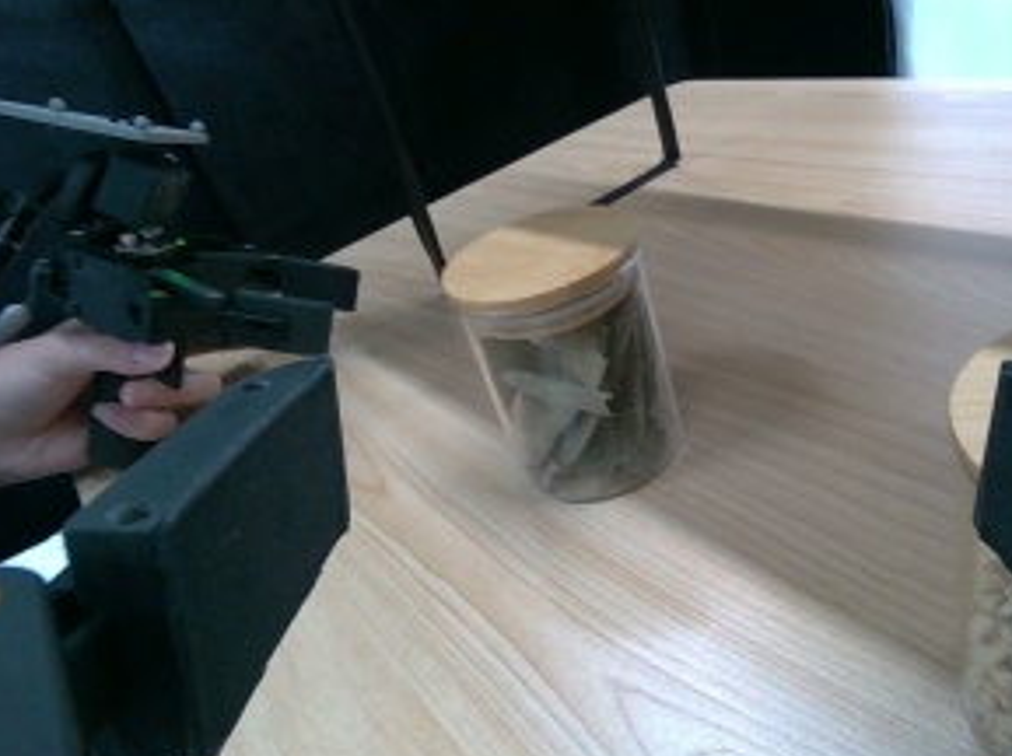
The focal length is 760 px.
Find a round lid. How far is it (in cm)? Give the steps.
Pixel: (541, 260)
Endpoints: (449, 293), (635, 231)
Apparent span = √((635 - 449)² + (293 - 231)²) = 196 px
Physical span ≈ 6.2 cm
Distance = focal length · physical span / apparent span = 760 · 6.2 / 196 = 24.0 cm
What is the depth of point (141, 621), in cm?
6.3
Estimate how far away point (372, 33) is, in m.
1.253
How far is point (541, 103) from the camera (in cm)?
152.6
